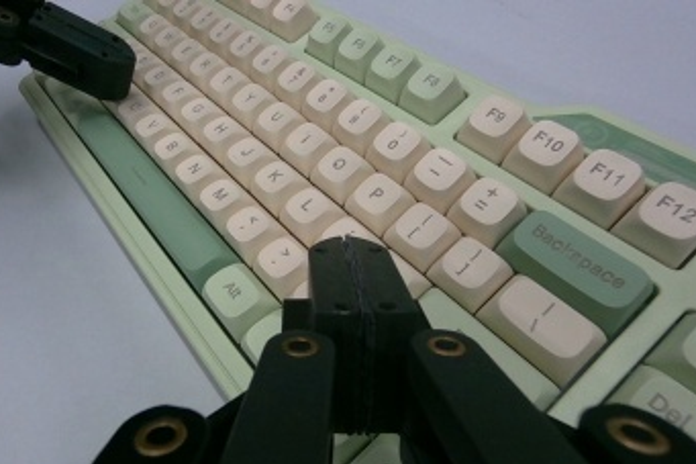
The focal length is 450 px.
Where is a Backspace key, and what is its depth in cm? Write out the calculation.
Location: (578, 270)
Edges: (556, 296), (596, 241)
Size in pixels = √((596 - 556)² + (296 - 241)²) = 68 px
True size ≈ 1.8 cm
Depth = focal length · true size / size in pixels = 450 · 1.8 / 68 = 11.9 cm
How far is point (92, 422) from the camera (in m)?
0.155
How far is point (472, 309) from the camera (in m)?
0.124
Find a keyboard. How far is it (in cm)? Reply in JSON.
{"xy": [609, 140], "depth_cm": 14.0}
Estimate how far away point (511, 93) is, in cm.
20.2
